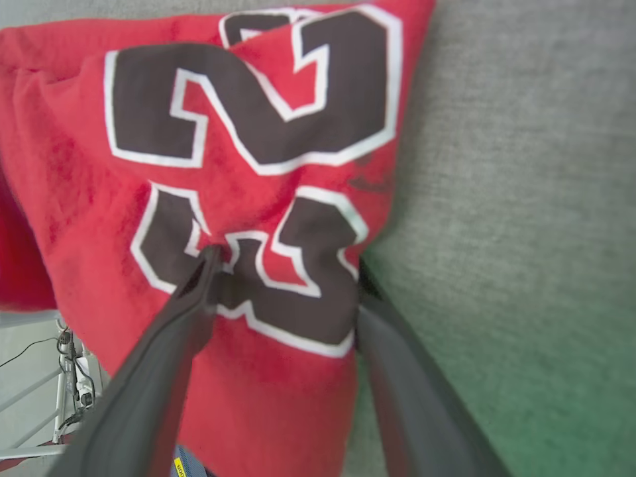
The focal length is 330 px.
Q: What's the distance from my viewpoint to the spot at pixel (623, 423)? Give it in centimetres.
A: The depth is 6.4 cm.
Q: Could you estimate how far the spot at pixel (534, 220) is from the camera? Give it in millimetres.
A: The camera is 67 mm from the spot at pixel (534, 220).
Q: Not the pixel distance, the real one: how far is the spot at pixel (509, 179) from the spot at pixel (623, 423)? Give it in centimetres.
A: I'd say 5.0 cm.
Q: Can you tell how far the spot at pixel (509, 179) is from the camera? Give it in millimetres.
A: Approximately 68 mm.
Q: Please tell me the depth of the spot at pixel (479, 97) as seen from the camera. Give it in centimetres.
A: Somewhere near 6.8 cm.
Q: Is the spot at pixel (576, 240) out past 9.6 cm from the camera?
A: No
